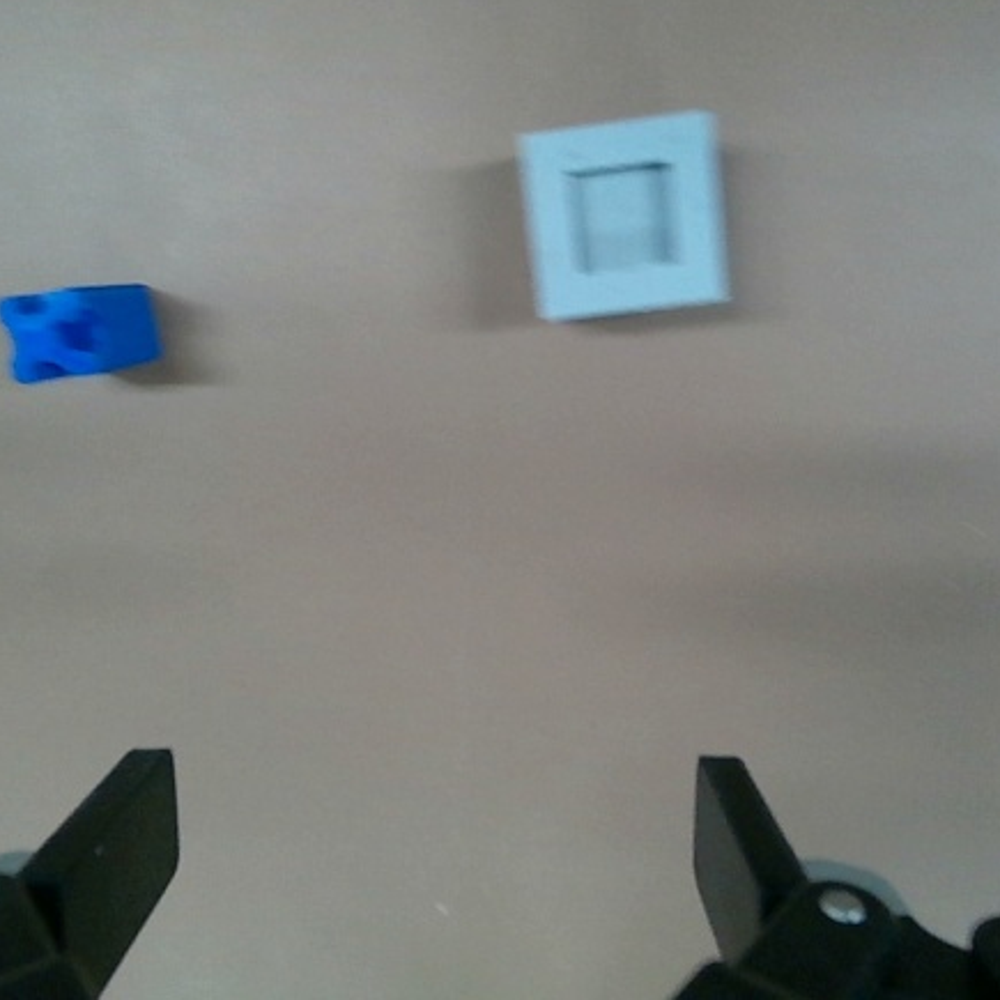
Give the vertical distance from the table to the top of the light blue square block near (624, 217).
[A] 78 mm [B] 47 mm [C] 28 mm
[A] 78 mm

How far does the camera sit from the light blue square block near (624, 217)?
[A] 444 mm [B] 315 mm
[A] 444 mm

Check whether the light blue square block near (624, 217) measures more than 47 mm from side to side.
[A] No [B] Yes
[B] Yes

